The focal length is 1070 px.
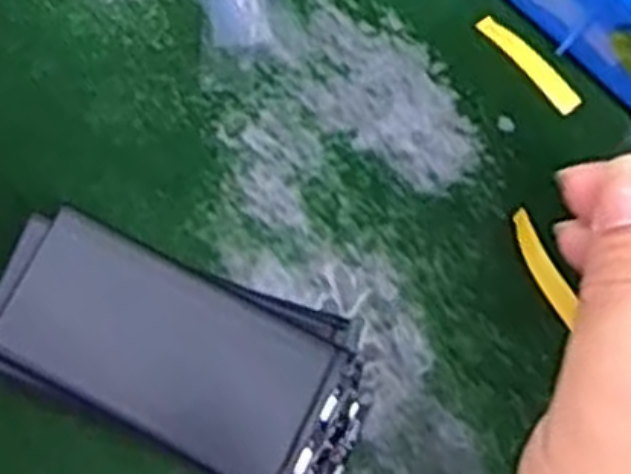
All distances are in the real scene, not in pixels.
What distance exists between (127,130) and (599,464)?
17.5 centimetres

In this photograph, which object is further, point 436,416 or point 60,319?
point 436,416

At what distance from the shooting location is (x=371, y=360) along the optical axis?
0.316m

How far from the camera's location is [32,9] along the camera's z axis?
12.70 inches

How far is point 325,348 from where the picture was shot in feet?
0.934

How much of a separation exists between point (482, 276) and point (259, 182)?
0.072m

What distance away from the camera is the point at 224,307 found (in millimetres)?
283

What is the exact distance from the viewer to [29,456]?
0.986ft

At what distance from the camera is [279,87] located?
328mm

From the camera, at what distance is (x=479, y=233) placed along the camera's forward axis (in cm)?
32.8

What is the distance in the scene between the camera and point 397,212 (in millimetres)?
325

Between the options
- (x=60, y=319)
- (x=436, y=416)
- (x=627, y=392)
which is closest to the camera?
(x=627, y=392)

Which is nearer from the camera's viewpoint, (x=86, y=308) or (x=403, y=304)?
(x=86, y=308)

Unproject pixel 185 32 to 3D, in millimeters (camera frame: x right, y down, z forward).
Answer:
(-41, -64, 327)

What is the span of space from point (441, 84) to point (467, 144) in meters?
0.020

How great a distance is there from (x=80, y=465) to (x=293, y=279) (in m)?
0.080

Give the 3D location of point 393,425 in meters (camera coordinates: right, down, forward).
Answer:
(0.022, 0.053, 0.313)

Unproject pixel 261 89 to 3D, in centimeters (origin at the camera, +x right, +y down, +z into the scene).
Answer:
(-1.7, -4.6, 32.7)

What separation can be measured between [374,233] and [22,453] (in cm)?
11.9

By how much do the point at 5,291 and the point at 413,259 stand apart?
12.0cm

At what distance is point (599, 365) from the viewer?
0.206 meters

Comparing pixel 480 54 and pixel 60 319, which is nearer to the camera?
pixel 60 319

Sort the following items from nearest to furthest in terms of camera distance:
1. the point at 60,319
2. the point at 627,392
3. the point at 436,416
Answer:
the point at 627,392, the point at 60,319, the point at 436,416
